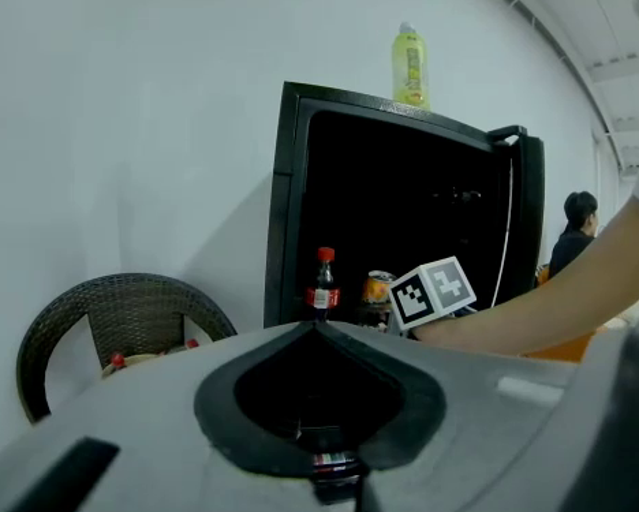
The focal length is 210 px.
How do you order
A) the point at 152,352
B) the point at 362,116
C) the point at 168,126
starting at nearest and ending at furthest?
the point at 362,116 → the point at 168,126 → the point at 152,352

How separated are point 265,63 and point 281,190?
23.23 inches

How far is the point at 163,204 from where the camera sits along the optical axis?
0.517 meters

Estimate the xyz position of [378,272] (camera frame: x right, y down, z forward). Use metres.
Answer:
(0.115, 0.033, 0.395)

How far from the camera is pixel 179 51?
1.238ft

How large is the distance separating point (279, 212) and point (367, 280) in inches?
8.68

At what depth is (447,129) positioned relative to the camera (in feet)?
0.754

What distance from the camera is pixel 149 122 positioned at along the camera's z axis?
431 millimetres

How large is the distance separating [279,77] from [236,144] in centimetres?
25.7

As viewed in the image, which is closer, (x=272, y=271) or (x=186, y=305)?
(x=272, y=271)

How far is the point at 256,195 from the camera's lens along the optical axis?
22.69 inches

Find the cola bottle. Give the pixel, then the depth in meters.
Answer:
(322,283), 0.344 meters

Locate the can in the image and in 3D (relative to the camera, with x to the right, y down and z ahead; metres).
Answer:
(377,292), at (0.103, 0.067, 0.365)

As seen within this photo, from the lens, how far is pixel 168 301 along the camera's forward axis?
527 millimetres

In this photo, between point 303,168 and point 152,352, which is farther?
point 152,352

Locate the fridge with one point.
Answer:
[410,205]

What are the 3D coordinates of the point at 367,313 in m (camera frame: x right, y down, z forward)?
(0.087, 0.105, 0.369)

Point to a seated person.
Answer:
[579, 219]

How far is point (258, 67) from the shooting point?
46.3 cm

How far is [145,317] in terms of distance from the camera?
1.665 ft

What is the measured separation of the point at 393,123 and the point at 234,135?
19.35 inches
